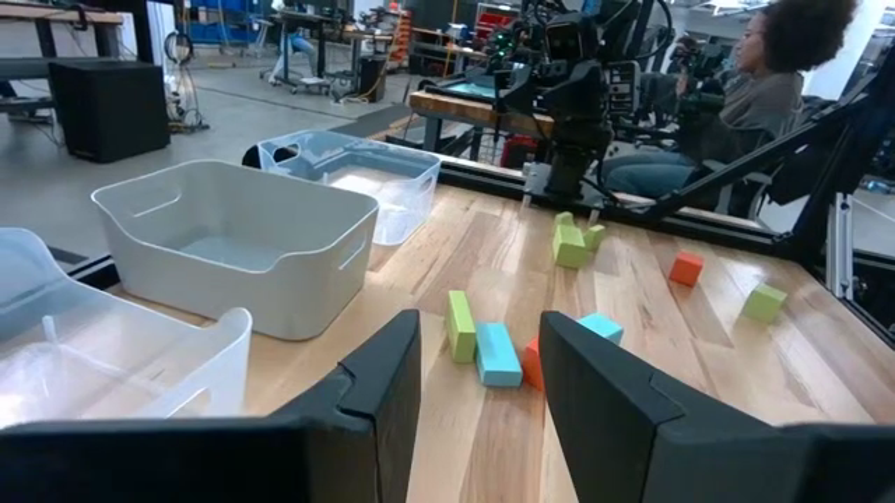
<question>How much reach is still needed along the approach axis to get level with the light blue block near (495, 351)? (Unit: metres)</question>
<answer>Roughly 0.21 m ahead of the tips.</answer>
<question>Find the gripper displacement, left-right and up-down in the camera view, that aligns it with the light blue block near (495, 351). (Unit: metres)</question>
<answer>0.02 m right and 0.13 m down should do it.</answer>
